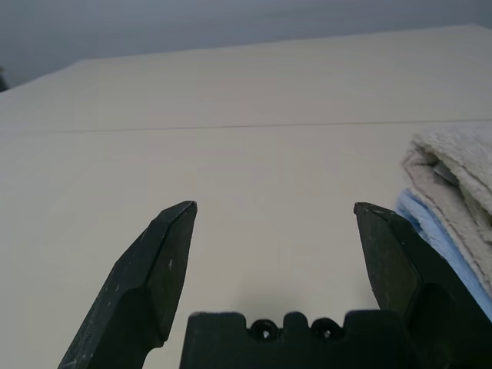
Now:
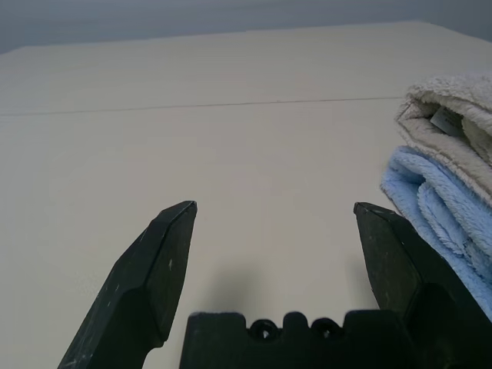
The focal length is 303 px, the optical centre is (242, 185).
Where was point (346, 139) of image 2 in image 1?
[361, 167]
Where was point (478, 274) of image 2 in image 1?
hidden
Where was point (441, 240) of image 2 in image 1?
hidden
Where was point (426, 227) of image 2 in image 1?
hidden
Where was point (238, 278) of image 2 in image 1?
hidden
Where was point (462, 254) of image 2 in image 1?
hidden
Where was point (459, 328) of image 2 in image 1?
on the gripper
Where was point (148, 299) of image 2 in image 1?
on the gripper
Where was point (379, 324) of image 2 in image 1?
on the gripper
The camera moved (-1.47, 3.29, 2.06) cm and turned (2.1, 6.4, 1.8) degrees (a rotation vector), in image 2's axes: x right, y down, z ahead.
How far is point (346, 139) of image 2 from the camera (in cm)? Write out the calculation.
Match in image 1: (361, 167)
Lens distortion: small
With the camera's turn undone = (361, 167) rotated by (-2.1, -6.4, -1.8) degrees = (323, 176)
Shift in y = 176 - 139 = 37 px
Pixels from centre = 176 - 185 = -9 px
Depth = (focal length × move down - pixels from centre × move ahead) / shift = (303 × 3.29 - (-9) × 2.06) / 37 = (996.87 - (-18.54)) / 37 = 1015.41 / 37 = 27.4 cm
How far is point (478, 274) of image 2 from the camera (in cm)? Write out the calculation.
Match in image 1: hidden, so can't triangulate
Estimated depth ≈ 13.4 cm
